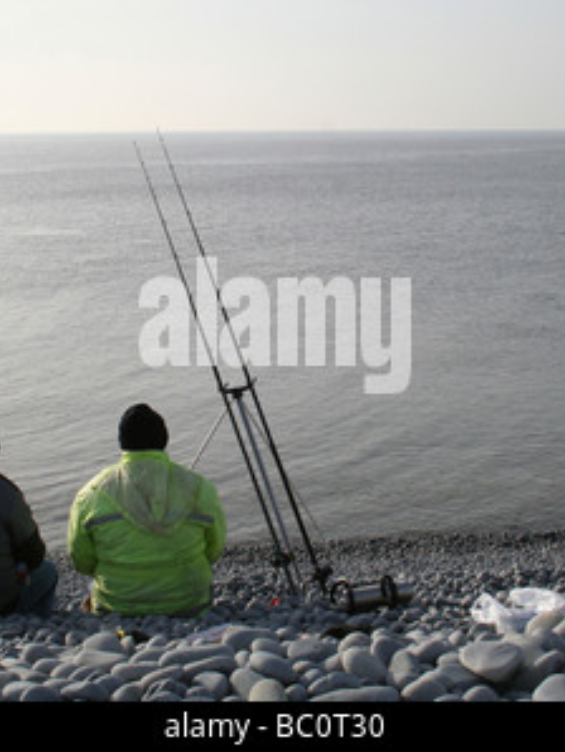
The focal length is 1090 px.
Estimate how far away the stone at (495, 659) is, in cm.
402.7
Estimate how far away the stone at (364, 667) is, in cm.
413.3
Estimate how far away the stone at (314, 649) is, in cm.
440.8
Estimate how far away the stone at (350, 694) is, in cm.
378.3
